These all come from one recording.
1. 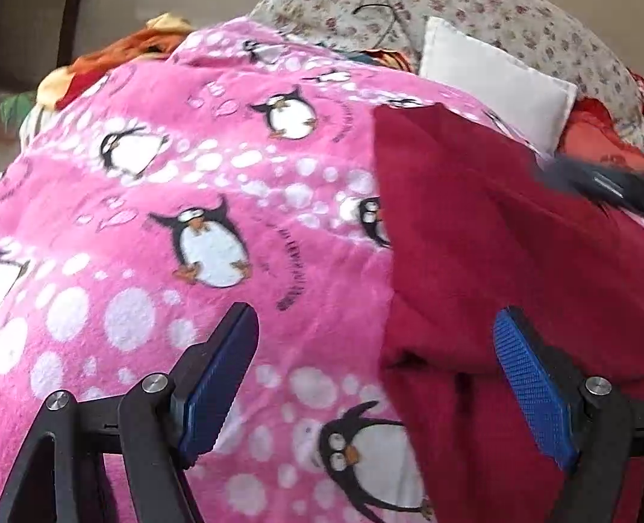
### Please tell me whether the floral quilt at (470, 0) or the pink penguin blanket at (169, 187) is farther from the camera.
The floral quilt

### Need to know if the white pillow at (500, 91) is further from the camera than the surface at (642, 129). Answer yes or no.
No

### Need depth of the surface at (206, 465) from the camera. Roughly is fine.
11 centimetres

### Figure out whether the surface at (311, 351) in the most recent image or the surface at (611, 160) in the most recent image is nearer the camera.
The surface at (311, 351) in the most recent image

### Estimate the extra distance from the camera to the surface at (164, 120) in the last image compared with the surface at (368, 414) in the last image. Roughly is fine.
10 centimetres

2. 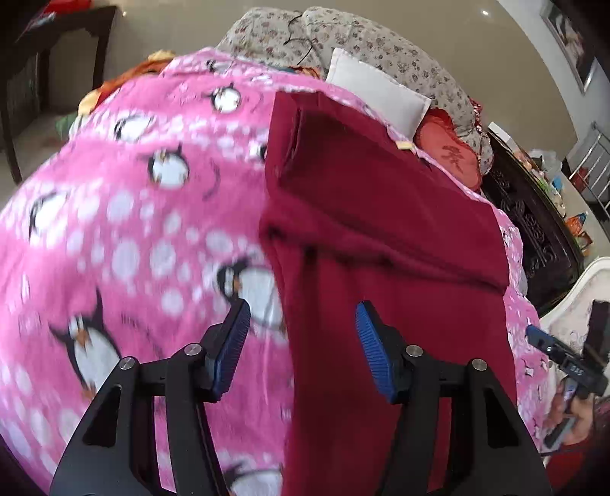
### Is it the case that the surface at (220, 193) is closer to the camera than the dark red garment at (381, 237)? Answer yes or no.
Yes

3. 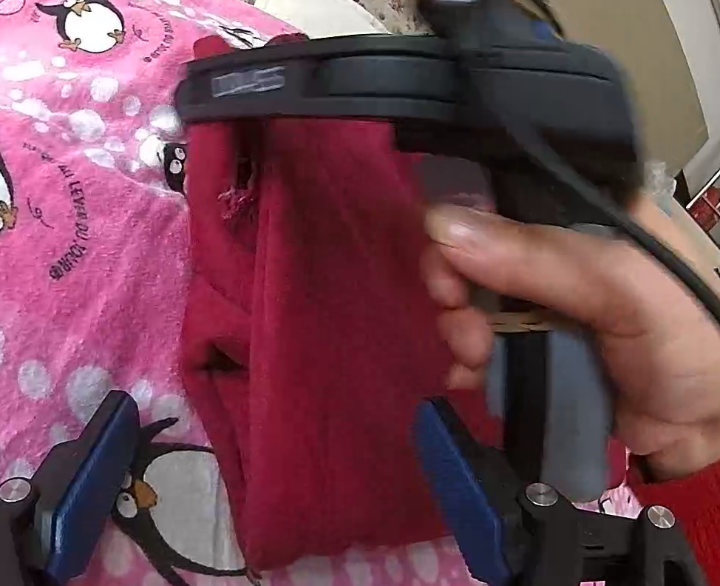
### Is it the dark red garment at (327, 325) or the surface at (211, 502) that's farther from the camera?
The dark red garment at (327, 325)

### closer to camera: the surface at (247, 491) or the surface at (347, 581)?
The surface at (247, 491)

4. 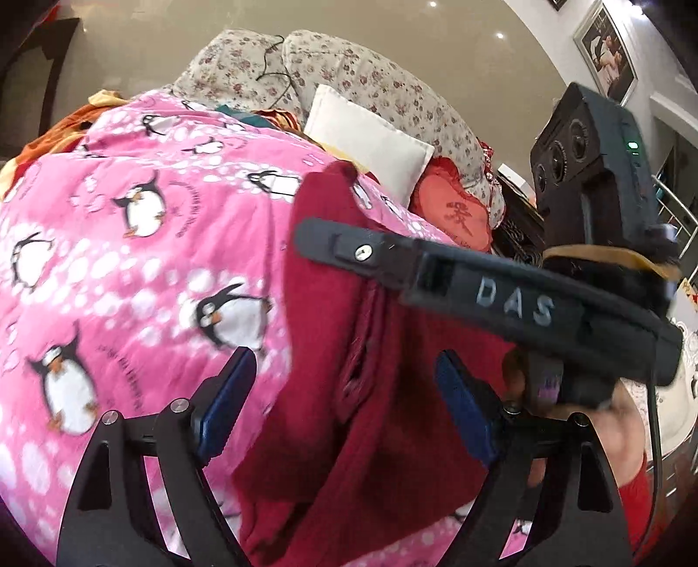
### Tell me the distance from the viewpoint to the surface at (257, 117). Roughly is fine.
48 centimetres

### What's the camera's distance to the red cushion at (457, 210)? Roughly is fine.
85 centimetres

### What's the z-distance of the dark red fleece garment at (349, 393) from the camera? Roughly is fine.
10 centimetres

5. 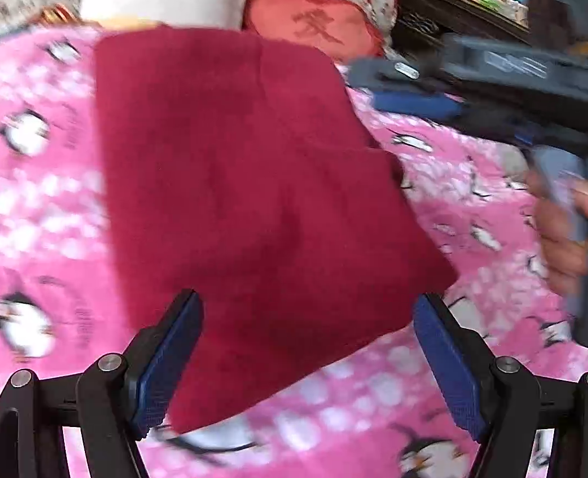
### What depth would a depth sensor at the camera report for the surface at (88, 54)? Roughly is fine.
26 centimetres

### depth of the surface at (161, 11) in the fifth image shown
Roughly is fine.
54 centimetres

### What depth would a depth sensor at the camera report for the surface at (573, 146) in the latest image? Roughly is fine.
11 centimetres

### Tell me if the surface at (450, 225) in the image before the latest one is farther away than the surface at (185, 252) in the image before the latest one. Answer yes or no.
Yes

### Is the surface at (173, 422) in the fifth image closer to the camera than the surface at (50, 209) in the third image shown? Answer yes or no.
No

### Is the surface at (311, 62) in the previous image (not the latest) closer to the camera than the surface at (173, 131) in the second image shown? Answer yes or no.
No

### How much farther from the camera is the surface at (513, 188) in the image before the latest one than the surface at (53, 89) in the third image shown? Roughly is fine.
105 centimetres

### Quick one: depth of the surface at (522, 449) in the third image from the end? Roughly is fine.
14 centimetres

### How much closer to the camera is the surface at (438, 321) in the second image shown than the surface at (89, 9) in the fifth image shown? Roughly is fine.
30 centimetres

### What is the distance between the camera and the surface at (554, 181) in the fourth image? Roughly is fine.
10 centimetres

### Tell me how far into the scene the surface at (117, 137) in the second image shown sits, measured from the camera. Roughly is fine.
18 centimetres

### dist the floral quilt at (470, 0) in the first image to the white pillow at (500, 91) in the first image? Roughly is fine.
27 centimetres

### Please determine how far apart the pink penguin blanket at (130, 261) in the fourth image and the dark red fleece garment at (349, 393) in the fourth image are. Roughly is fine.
15 centimetres

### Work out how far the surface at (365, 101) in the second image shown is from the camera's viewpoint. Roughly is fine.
64 centimetres

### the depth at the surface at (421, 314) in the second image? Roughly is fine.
19 centimetres

